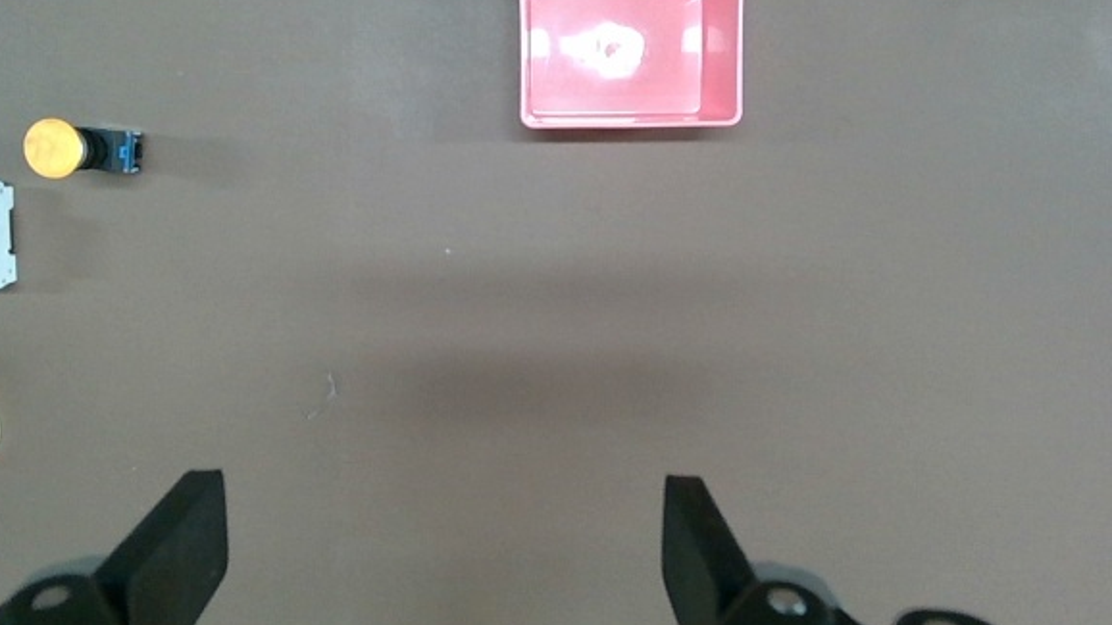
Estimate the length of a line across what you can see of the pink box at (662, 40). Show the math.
Physical size: about 15.2 cm
Edge pixels: (523, 42), (742, 40)
Size in pixels = sqrt((742 - 523)^2 + (42 - 40)^2) = 219 px
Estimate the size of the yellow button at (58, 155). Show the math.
Physical size: about 3.9 cm
Edge pixels: (35, 125), (72, 172)
Size in pixels = sqrt((72 - 35)^2 + (172 - 125)^2) = 60 px
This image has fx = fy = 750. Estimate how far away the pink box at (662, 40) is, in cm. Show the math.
Depth = focal length * physical size / size in pixels = 750 * 15.2 / 219 = 52.1 cm
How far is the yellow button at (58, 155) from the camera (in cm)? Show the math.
Depth = focal length * physical size / size in pixels = 750 * 3.9 / 60 = 48.8 cm
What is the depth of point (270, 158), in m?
0.56
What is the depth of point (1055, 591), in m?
0.59
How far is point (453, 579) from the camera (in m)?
0.59
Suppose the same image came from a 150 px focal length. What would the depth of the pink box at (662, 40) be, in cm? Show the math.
Depth = focal length * physical size / size in pixels = 150 * 15.2 / 219 = 10.4 cm
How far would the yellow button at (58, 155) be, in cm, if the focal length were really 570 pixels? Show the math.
Depth = focal length * physical size / size in pixels = 570 * 3.9 / 60 = 37.0 cm
